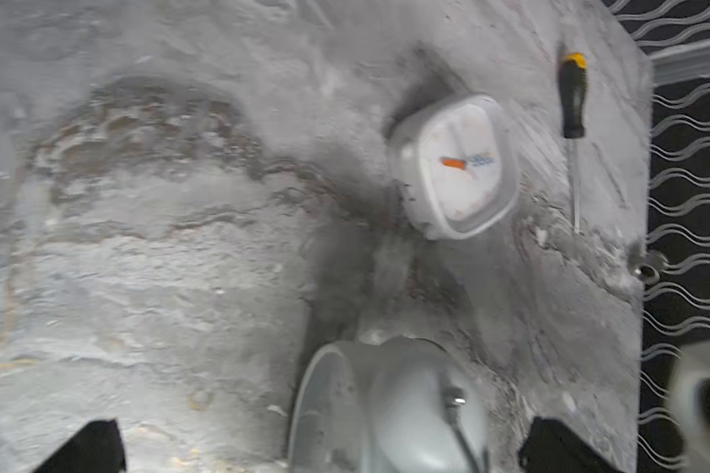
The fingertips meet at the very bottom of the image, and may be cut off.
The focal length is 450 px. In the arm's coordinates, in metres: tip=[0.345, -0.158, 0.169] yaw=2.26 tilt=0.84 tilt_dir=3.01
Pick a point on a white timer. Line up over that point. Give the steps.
White timer: pixel (455, 168)
Where the gripper would land: (120, 326)
Gap right in the image ≈ 0.216 m
Gap up in the image ≈ 0.085 m
Image right, in the arm's axes = (cos(yaw), sin(yaw)) = (cos(2.26), sin(2.26)) = (-0.636, 0.772)
Image up, in the arm's axes = (-sin(yaw), cos(yaw)) = (-0.772, -0.636)
Move = gap right × image right + gap up × image up = 0.216 × (-0.636, 0.772) + 0.085 × (-0.772, -0.636) = (-0.203, 0.113) m
Goal = tip + move = (0.345, -0.158) + (-0.203, 0.113) = (0.142, -0.045) m
Length of the move = √((-0.203)² + 0.113²) = 0.232 m
Already lined up (within 0.02 m)? 0.232 ≥ 0.02, so no
